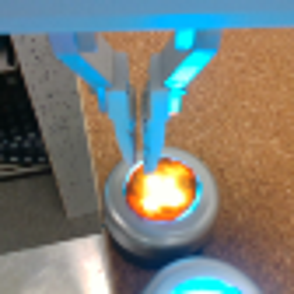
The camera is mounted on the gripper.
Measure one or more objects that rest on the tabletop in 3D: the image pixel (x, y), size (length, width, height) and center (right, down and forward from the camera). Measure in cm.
1. round silver metal container: [148, 239]; [6.6, 6.0, 4.0]; [0.8, 4.0, 22.2] cm

